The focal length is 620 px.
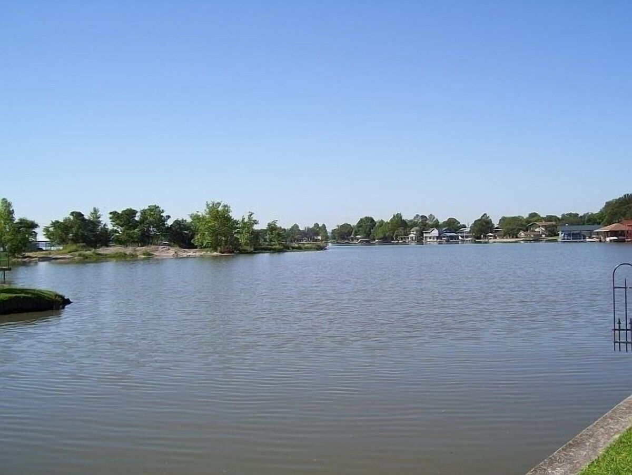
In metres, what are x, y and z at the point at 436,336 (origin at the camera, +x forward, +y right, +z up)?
(17.86, 3.48, -2.86)

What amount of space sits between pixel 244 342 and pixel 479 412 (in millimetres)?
9124

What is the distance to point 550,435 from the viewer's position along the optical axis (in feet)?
29.4

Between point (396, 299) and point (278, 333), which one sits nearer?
point (278, 333)

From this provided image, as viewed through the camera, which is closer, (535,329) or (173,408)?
(173,408)

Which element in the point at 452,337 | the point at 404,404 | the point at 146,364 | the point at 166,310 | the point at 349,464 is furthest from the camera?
the point at 166,310

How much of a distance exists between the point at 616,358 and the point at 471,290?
18.4 m

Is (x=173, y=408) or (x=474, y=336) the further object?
(x=474, y=336)

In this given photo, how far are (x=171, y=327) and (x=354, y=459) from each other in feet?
47.1

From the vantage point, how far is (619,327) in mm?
14844

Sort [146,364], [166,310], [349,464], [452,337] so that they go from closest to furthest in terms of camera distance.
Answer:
[349,464] < [146,364] < [452,337] < [166,310]

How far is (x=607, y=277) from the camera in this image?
39.2 metres

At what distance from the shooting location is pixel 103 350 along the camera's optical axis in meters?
17.1

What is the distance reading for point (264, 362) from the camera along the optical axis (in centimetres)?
1483

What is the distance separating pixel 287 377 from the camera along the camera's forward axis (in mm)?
13062

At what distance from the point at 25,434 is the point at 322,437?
4.72 m

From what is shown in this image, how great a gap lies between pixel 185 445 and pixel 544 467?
195 inches

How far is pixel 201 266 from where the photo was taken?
70375mm

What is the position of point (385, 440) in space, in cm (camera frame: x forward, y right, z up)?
(895, 101, -293)

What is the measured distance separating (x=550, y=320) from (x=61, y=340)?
15.5 metres

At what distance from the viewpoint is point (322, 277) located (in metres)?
47.2

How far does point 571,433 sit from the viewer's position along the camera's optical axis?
9.02 metres

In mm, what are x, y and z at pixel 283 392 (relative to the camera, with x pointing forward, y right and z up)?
(11828, -627, -2955)
